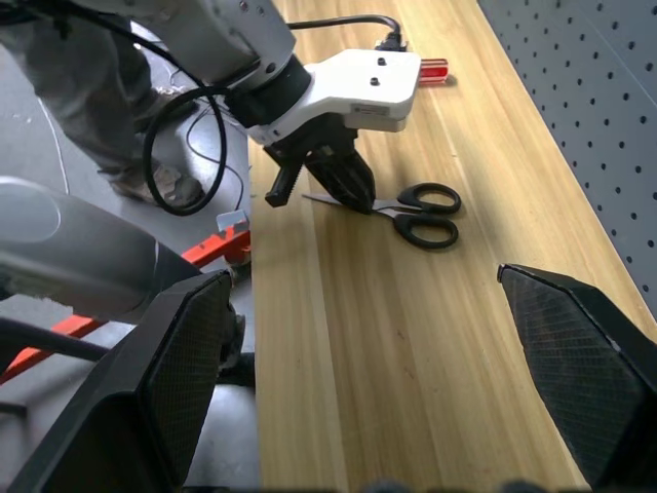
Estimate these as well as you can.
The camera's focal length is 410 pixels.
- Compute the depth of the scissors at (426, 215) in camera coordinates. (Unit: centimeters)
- 33.1 centimeters, roughly.
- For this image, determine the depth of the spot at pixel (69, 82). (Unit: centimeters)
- Roughly 88.0 centimeters from the viewpoint.
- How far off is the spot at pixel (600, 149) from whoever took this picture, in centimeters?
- Depth: 31.6 centimeters.
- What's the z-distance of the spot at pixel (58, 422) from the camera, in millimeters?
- 57 millimeters from the camera.
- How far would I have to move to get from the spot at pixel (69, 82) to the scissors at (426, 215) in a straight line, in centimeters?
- The distance is about 91.5 centimeters.
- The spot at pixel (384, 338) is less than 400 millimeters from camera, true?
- Yep
